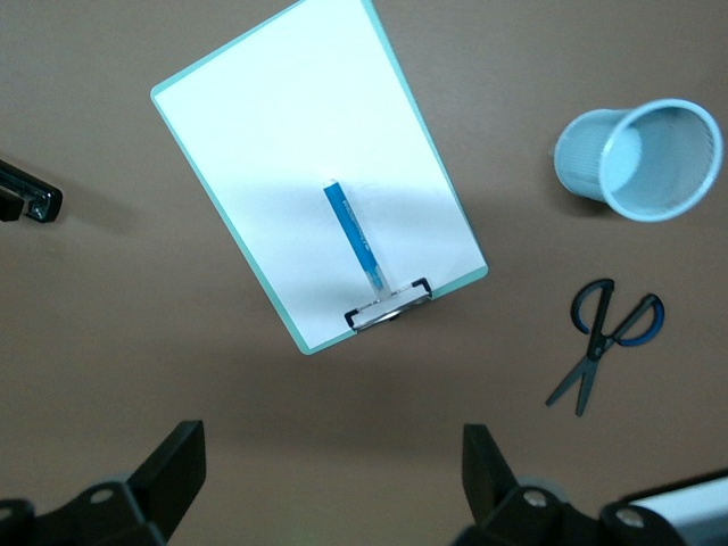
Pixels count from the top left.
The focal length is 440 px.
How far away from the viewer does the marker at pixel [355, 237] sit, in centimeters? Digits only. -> 43.6
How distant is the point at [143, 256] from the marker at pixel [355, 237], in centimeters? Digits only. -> 22.8
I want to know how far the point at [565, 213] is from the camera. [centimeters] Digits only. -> 43.8
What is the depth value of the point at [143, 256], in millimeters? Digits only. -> 465
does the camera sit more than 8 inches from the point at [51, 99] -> yes
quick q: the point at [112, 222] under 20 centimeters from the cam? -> no
